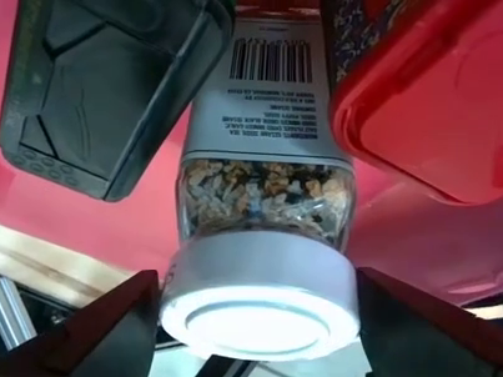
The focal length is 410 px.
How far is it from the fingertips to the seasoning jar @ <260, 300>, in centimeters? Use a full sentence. The distance separating the seasoning jar @ <260, 300> from the fingertips is 2.6cm.
